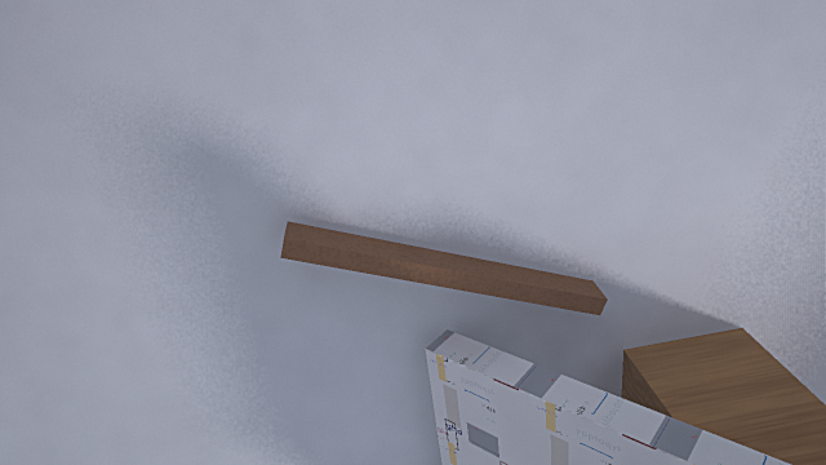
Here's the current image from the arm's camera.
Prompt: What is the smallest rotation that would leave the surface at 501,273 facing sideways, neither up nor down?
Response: 1°

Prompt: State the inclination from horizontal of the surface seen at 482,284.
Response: 0°

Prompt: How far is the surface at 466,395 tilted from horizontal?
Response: 47°

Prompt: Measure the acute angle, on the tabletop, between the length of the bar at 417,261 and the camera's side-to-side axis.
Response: 16°

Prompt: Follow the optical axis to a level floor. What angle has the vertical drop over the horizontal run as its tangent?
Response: 63°

